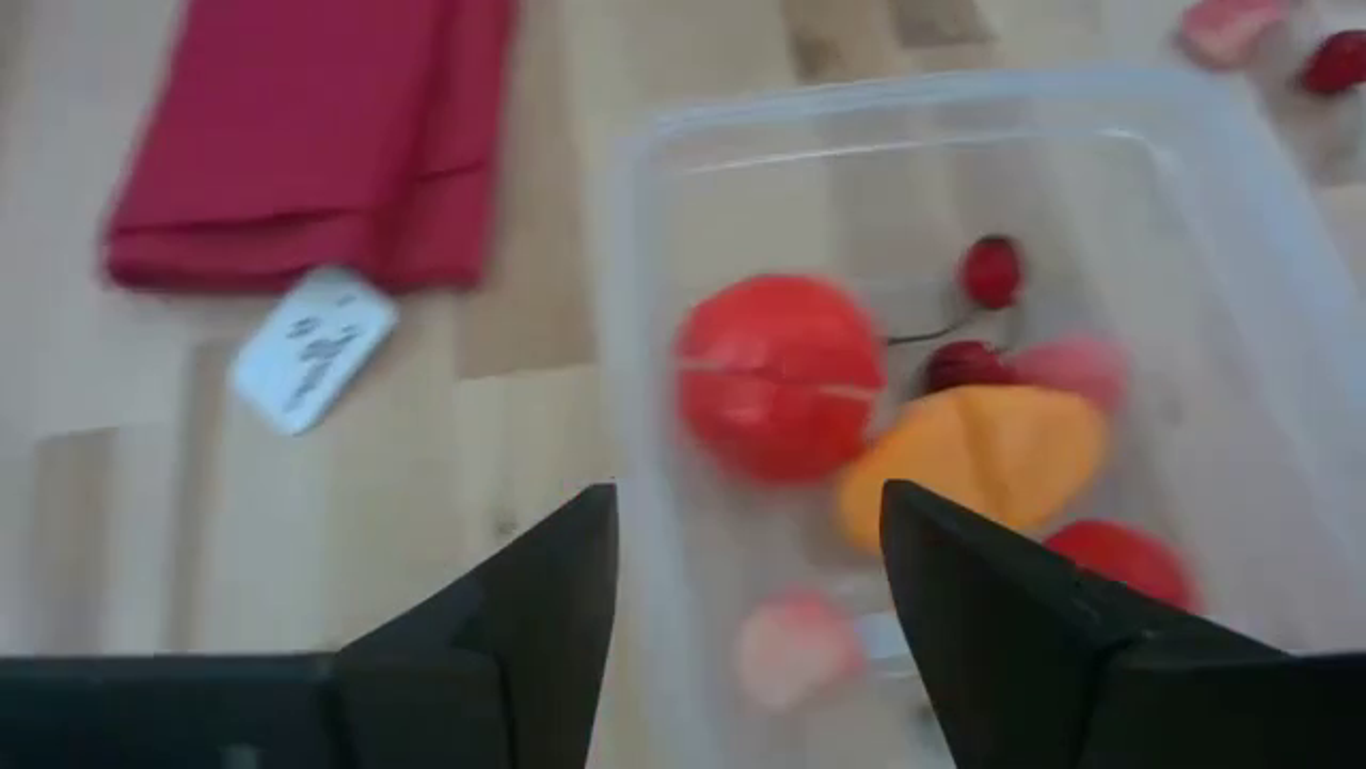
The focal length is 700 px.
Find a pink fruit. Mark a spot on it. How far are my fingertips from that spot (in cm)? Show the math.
Where the fingertips would meet: pixel (752, 506), depth ≈ 10.9 cm
Pink fruit: pixel (799, 652), depth ≈ 19.7 cm
Forward = object depth - fingertip depth = 19.7 - 10.9 = 8.8 cm
Right of the fingertips ≈ 2.2 cm
Down from the fingertips ≈ 5.7 cm
Distance = sqrt(forward^2 + right^2 + down^2) = sqrt(8.8^2 + 2.2^2 + 5.7^2) = 10.7 cm
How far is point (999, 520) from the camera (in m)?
0.179
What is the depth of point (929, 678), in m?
0.090
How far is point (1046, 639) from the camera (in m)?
0.066
